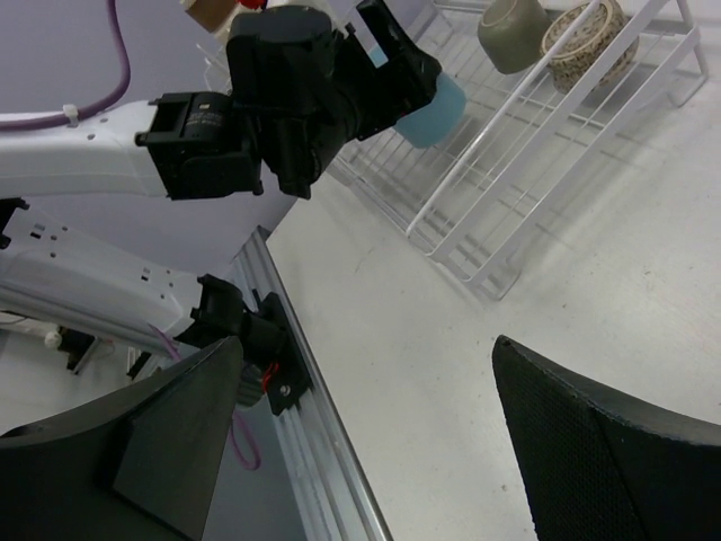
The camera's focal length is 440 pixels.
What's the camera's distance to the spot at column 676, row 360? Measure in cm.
Looks like 30cm.
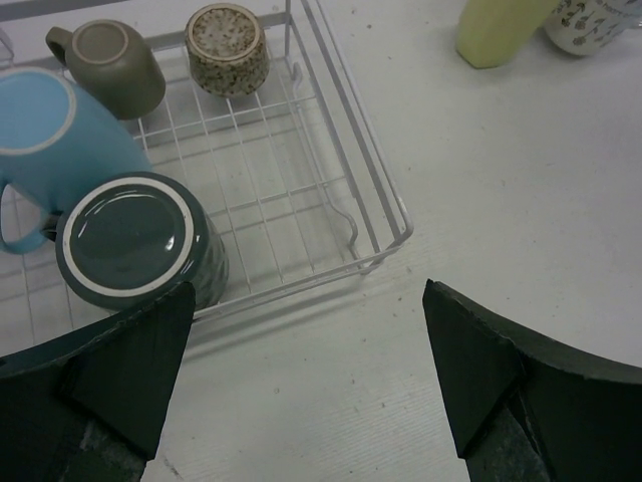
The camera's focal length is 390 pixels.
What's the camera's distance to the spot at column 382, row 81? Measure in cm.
Looks like 43cm.
